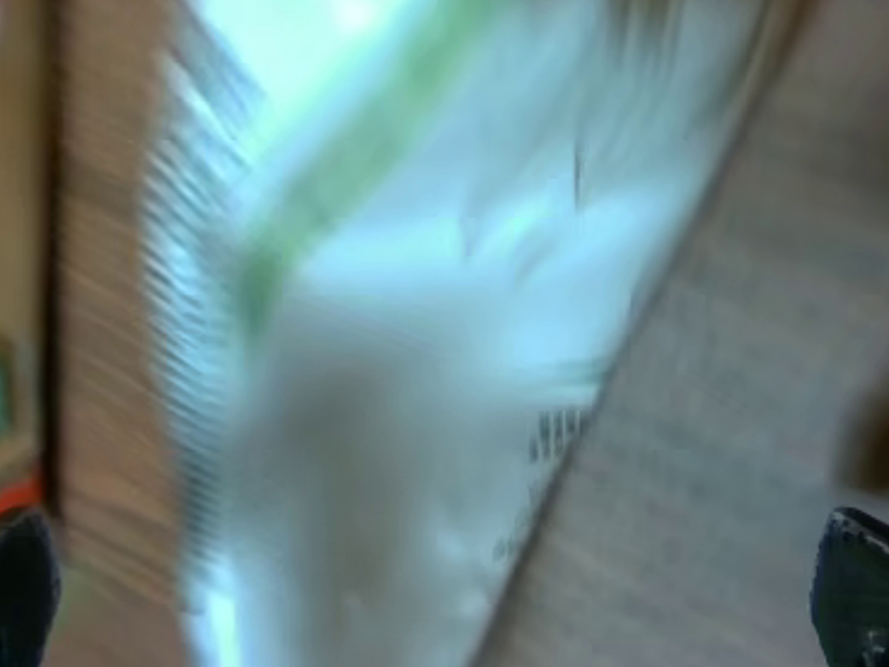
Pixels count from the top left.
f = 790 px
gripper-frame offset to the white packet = 0.7 centimeters to the right, 6.1 centimeters up, 2.1 centimeters forward
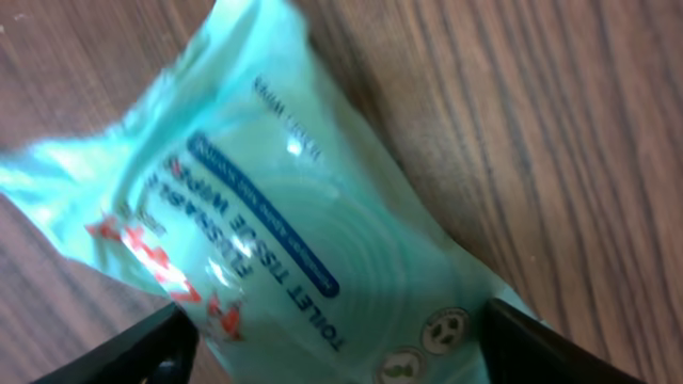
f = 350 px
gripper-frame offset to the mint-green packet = 2.0 centimeters to the left, 4.0 centimeters up, 1.1 centimeters back
